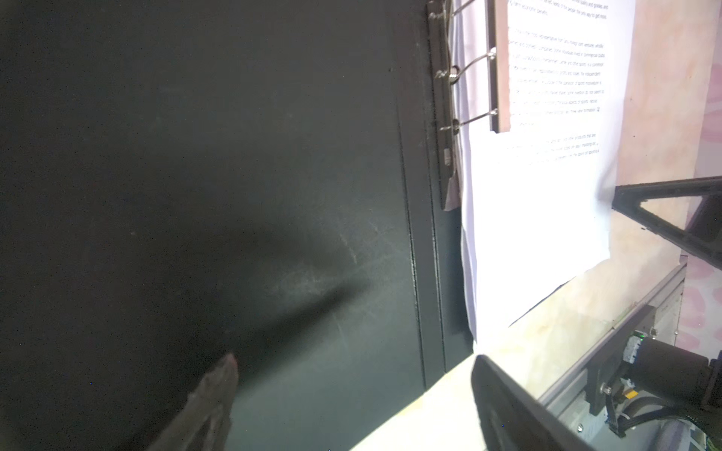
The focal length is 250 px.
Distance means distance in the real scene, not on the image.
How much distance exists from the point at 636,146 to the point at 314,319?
0.388 m

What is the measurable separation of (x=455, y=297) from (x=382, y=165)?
0.301 feet

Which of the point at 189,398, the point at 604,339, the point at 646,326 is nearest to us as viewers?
the point at 189,398

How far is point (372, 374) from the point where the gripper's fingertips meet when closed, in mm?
43

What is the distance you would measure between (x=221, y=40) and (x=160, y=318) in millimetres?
87

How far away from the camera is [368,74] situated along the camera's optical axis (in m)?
0.107

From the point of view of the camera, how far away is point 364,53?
105 millimetres

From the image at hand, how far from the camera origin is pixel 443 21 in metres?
0.119

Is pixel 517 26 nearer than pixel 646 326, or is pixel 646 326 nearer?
pixel 517 26

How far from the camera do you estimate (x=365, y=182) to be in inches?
4.45

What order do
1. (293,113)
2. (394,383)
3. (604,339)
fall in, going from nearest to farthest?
(293,113) < (394,383) < (604,339)

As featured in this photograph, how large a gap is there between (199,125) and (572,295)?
328 mm

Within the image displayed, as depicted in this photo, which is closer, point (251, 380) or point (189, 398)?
point (189, 398)

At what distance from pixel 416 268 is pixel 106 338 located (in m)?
0.124

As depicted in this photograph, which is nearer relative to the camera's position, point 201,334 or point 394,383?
point 201,334

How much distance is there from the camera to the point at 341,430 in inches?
4.94

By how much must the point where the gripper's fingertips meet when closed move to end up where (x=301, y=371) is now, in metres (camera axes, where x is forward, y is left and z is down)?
(0.016, 0.021, 0.009)

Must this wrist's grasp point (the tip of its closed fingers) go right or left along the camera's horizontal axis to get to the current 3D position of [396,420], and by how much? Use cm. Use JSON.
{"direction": "right", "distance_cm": 2.6}

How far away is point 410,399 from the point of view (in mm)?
147

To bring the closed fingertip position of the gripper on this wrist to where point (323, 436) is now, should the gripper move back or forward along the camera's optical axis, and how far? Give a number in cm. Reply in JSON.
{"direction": "forward", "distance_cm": 2.7}

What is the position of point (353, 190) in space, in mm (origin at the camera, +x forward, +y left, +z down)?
(110, 0, -14)

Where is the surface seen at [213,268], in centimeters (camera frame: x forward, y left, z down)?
(8.9, 4.9, 1.4)

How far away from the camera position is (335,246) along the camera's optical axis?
11.0cm

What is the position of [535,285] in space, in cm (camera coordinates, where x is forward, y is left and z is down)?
(19.9, -14.5, 4.5)

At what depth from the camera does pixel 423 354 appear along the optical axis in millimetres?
147

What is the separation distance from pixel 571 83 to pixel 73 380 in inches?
11.87

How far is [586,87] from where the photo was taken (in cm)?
19.6
